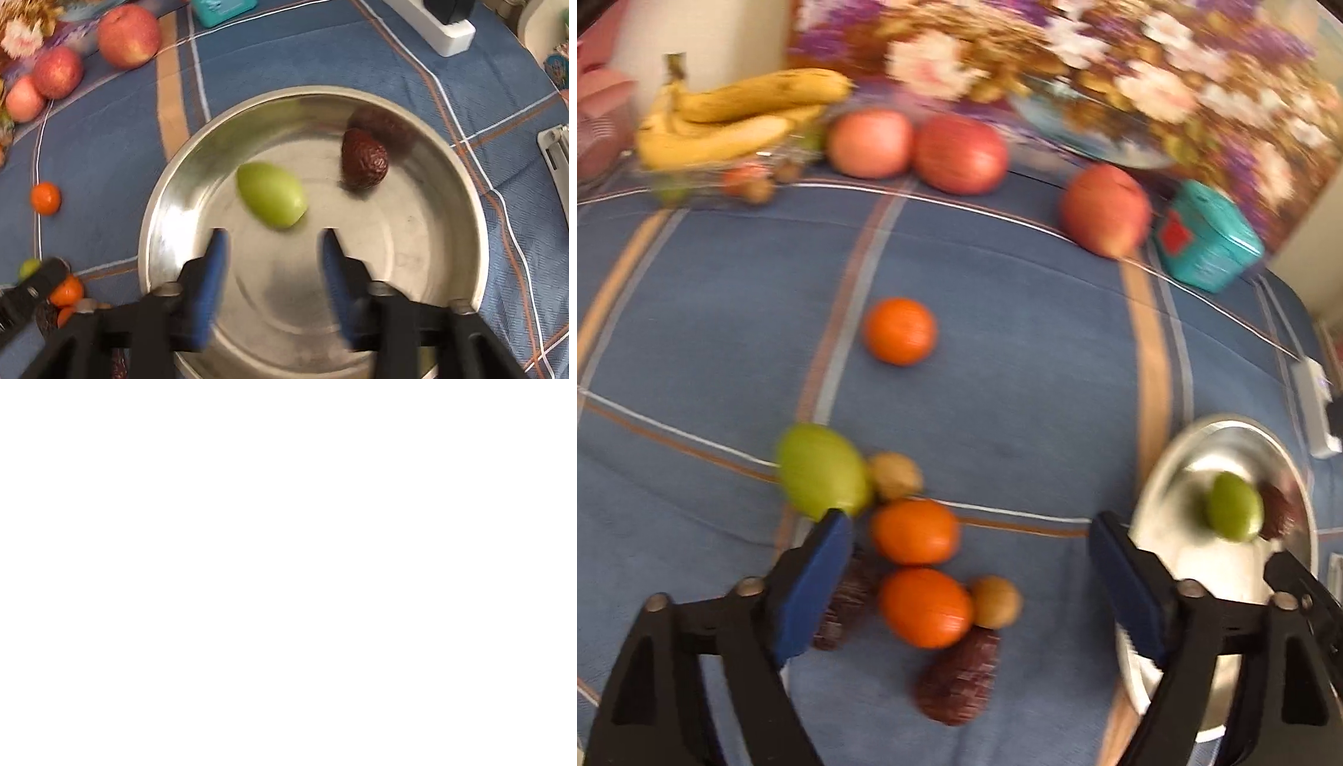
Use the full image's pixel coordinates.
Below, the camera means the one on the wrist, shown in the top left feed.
<question>Which is at a greater distance from the camera, the steel bowl near (457, 253) or the white power strip near (425, 18)?
A. the steel bowl B. the white power strip</question>
<answer>B.</answer>
<question>How wide is the green fruit near (270, 195), so I know how far to open the claw?
A. 2.2 inches B. 1.5 inches</question>
<answer>B.</answer>
<question>how big is the green fruit near (270, 195) lengthwise
A. 2.3 inches B. 4.4 inches C. 3.2 inches D. 1.6 inches</question>
<answer>A.</answer>
